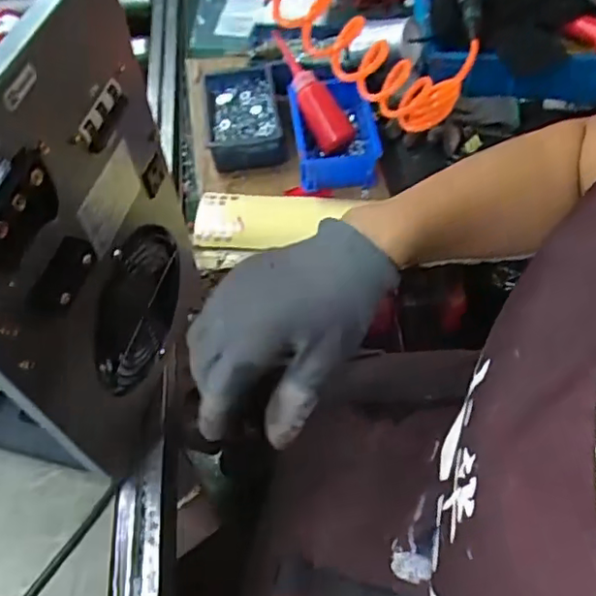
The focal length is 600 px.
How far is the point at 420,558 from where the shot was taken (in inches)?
14.26

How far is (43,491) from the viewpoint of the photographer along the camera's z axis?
0.570 m

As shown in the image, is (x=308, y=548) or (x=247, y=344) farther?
(x=308, y=548)

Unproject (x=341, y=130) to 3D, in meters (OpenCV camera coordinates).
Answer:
(0.059, -0.227, 0.808)

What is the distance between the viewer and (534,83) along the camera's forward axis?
78.1 cm

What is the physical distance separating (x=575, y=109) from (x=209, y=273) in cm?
54.6

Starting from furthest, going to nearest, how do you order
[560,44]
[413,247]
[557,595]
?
1. [560,44]
2. [413,247]
3. [557,595]

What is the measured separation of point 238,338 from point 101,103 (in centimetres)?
19.0

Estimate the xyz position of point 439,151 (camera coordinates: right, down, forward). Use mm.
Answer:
(185, -192, 780)

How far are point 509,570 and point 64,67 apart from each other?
0.417 m

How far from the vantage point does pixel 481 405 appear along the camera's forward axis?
27.2 cm

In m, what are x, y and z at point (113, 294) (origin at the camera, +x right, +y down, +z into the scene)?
(-0.146, -0.003, 0.473)

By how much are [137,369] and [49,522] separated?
173mm

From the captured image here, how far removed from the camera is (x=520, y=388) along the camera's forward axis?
24.8cm

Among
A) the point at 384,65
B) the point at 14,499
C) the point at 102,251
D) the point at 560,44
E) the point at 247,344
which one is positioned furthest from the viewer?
the point at 560,44

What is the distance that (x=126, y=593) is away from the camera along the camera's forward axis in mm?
529

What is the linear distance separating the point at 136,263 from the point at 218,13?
790 mm

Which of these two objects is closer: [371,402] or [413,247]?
[413,247]

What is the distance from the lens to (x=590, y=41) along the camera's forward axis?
779 mm

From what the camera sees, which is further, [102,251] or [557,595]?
[102,251]

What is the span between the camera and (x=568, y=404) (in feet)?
0.731

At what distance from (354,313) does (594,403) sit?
0.140 meters

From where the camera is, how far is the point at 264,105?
798mm
